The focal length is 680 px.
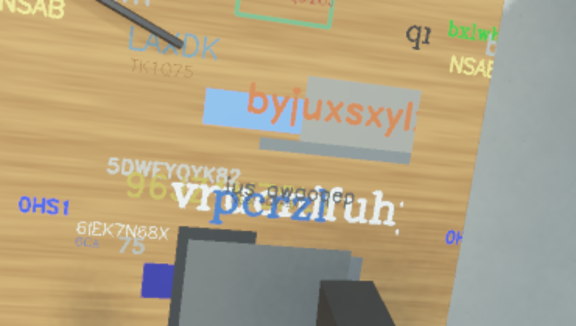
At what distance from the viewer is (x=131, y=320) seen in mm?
277

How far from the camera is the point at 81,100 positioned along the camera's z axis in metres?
0.261

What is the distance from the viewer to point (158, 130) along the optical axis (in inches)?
10.70

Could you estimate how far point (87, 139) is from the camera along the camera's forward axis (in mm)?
263

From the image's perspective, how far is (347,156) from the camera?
0.984 feet

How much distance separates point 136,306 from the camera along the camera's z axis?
277 millimetres
